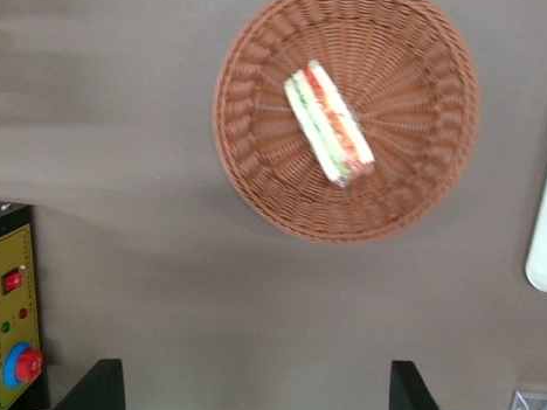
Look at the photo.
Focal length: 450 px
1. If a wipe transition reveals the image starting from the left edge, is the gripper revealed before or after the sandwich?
before
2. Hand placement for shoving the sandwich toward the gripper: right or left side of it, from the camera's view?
right
